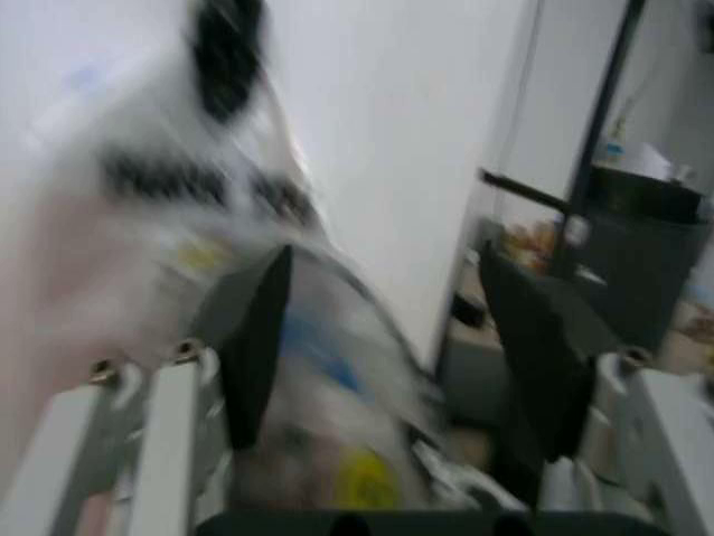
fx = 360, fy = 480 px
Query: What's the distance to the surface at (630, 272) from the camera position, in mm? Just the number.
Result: 640
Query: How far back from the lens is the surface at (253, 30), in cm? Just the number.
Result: 39.0
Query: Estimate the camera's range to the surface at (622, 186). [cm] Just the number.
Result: 66.1
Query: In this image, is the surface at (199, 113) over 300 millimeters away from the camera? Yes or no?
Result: yes
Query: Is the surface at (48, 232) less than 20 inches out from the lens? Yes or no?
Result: yes
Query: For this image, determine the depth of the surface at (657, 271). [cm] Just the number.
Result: 62.8
